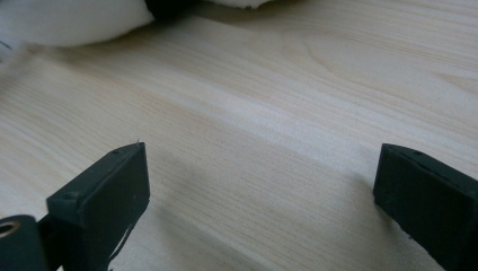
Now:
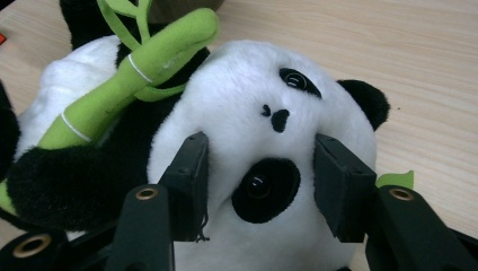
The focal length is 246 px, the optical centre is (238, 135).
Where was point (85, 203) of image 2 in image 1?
out of view
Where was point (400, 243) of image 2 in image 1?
on the gripper
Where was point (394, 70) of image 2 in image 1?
out of view
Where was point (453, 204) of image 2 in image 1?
[429, 41]
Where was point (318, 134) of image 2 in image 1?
out of view
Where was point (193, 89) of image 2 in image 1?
out of view
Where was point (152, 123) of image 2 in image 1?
out of view
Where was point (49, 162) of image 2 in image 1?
out of view
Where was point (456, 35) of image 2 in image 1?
out of view
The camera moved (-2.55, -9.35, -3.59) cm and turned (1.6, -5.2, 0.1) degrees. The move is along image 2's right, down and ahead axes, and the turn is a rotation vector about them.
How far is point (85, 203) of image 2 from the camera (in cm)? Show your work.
Match in image 1: out of view, so can't triangulate
Depth by eye ≈ 8.3 cm
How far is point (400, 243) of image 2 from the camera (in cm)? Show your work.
Match in image 1: it moves with the camera, so can't triangulate
Depth by eye ≈ 5.1 cm
